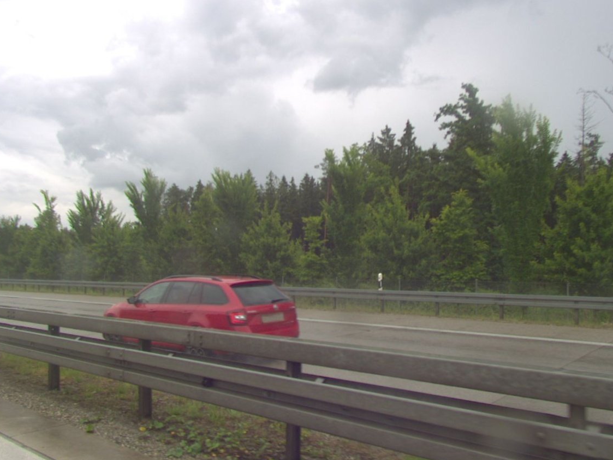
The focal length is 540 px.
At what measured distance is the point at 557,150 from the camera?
17900mm

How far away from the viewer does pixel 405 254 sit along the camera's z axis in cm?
2056

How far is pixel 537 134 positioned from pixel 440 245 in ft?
18.1

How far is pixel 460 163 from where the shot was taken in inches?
1939

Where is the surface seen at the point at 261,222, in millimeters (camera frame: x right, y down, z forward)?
(-2384, -380, 28939)

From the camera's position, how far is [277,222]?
26174 mm

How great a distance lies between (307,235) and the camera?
25324 mm

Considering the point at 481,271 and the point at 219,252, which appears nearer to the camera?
the point at 481,271

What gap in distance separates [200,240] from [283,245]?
5856 millimetres

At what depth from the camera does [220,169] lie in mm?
27138

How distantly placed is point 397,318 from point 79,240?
35169 mm

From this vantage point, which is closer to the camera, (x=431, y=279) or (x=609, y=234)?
(x=609, y=234)

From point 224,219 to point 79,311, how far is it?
10733 mm

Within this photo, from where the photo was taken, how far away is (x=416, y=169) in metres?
48.1

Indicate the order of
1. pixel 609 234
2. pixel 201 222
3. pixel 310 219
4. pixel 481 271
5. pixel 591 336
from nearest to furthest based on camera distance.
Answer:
pixel 591 336
pixel 609 234
pixel 481 271
pixel 310 219
pixel 201 222

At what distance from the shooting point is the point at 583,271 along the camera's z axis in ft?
56.7

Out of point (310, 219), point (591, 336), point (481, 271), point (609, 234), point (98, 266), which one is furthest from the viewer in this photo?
point (98, 266)

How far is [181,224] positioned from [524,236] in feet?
62.9

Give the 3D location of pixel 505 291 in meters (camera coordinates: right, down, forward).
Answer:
(6.84, 2.05, 18.76)

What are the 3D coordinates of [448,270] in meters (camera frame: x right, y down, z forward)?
(5.34, 1.47, 20.53)

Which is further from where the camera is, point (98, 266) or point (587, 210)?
point (98, 266)

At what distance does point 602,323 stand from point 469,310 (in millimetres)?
26062

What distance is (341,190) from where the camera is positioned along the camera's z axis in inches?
918
